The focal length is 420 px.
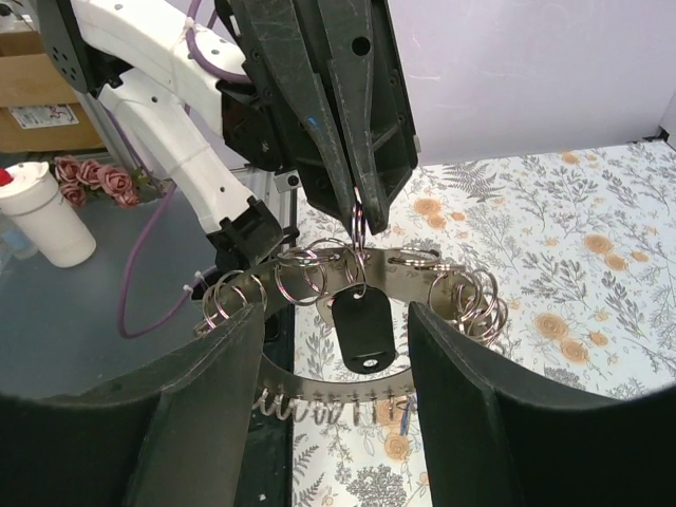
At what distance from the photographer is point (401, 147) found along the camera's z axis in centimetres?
20.6

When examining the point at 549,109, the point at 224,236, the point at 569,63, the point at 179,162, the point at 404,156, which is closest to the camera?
the point at 404,156

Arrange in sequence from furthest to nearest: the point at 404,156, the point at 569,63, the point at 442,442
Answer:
the point at 569,63
the point at 404,156
the point at 442,442

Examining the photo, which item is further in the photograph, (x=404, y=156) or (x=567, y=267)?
(x=567, y=267)

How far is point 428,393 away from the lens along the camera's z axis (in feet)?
0.374

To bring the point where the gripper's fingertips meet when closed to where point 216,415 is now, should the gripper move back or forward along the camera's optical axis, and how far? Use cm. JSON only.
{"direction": "back", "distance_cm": 5.7}

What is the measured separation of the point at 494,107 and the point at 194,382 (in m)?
0.832

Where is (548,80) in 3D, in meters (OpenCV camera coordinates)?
(0.383, -0.323, 0.749)

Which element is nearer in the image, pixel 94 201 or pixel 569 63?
pixel 569 63

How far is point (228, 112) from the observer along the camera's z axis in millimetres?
331

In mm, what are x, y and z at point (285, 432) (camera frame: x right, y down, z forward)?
(-60, 199, 472)

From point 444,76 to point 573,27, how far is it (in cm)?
21.9

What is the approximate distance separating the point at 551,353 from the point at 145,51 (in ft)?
1.787

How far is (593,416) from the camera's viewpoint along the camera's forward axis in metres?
0.042

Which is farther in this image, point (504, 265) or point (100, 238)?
point (100, 238)

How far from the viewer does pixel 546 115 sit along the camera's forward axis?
0.799 meters

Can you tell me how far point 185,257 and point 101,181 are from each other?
0.225 m

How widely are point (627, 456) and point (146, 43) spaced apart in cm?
41.8

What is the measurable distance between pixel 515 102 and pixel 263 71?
0.719 m

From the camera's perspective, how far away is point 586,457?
0.154ft

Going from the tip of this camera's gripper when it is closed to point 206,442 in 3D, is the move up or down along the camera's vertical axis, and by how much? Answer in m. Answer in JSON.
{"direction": "down", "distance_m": 0.019}

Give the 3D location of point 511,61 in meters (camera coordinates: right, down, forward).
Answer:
(0.304, -0.344, 0.720)

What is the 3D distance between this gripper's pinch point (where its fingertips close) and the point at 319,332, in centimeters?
42.0

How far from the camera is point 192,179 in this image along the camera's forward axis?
0.474 m

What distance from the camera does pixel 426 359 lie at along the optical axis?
0.117m

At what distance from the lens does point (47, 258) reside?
71.7cm

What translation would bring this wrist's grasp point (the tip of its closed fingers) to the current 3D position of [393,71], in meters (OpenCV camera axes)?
(0.028, -0.110, 0.051)
